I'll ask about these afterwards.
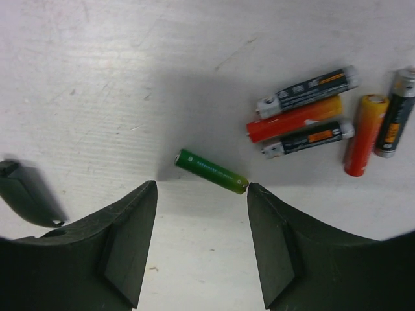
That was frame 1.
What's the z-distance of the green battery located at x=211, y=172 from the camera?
5.6 inches

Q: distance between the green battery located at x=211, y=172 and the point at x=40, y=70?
3.8 inches

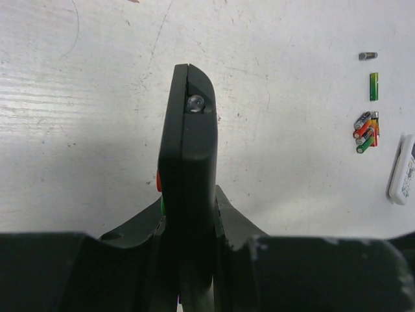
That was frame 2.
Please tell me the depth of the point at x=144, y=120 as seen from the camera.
7.4 inches

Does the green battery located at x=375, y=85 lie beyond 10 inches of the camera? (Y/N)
Y

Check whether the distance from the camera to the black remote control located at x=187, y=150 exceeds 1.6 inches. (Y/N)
Y

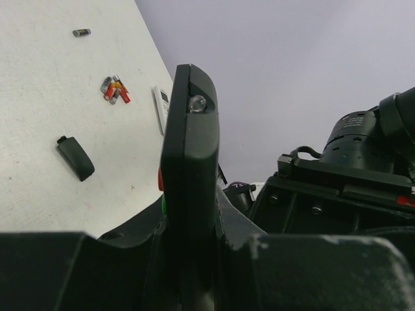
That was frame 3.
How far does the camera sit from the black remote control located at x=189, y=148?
2.3 inches

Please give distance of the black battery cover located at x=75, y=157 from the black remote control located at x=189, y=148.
12.3 inches

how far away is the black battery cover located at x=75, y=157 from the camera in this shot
12.8 inches

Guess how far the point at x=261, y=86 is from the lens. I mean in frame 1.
4.5 inches

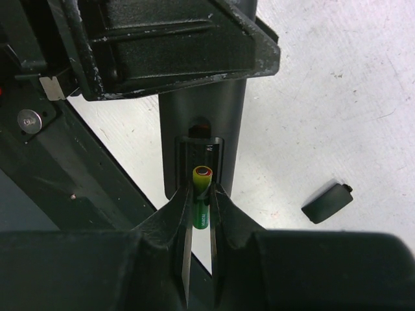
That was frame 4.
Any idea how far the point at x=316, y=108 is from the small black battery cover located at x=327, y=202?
4.4 inches

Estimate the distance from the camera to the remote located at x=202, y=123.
5.4 inches

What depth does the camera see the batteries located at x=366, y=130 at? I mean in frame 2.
15.3 inches

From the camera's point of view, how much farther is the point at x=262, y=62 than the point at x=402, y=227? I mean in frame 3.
23.5 inches

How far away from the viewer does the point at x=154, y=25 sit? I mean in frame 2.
7.4 inches

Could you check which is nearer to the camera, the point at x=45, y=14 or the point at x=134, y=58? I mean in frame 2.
the point at x=45, y=14

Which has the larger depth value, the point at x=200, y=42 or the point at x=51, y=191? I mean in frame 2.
the point at x=200, y=42

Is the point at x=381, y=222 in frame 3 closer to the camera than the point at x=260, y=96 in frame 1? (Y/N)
N

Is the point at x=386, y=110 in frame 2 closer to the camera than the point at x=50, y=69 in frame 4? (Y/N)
N

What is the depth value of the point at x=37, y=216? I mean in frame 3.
10.4 inches

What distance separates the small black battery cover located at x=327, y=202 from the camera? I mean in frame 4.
11.9 inches

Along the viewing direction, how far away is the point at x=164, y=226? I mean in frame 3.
3.3 inches

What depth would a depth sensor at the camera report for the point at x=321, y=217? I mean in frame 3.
6.6 inches

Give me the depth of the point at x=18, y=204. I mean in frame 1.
6.3 inches

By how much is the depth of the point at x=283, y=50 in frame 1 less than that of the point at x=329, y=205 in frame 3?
2.2 inches

